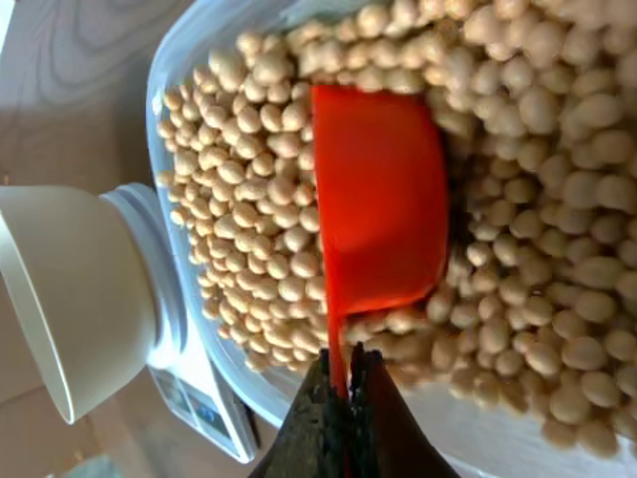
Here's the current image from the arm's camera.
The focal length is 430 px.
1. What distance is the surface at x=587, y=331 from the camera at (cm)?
8 centimeters
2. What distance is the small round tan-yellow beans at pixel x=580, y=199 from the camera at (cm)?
7 centimeters
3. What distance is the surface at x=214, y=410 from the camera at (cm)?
33 centimeters
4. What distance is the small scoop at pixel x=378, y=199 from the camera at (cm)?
9 centimeters
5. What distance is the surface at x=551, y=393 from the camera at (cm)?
9 centimeters
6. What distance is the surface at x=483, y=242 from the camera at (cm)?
9 centimeters
